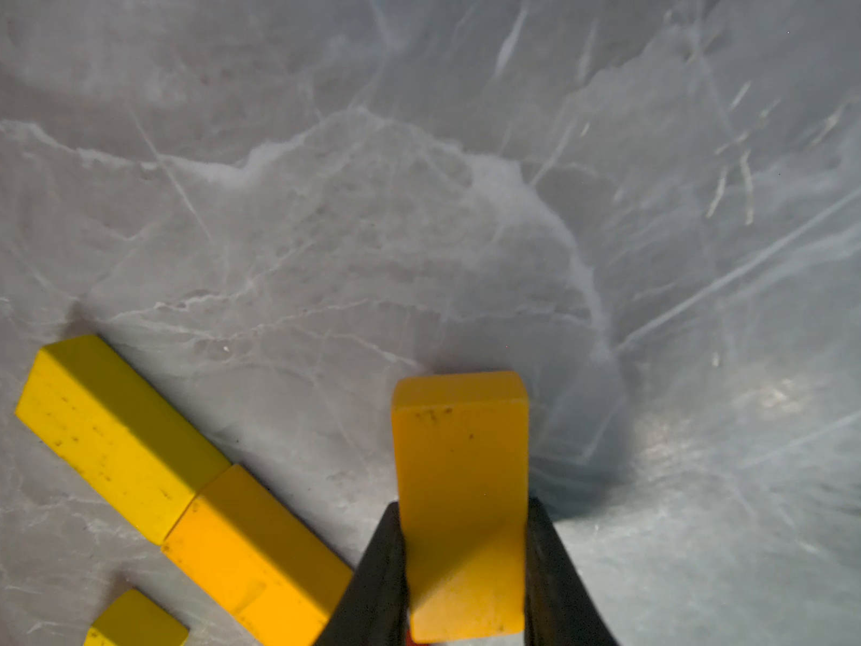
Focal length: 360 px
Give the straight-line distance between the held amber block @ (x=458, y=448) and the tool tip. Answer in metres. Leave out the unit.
0.030
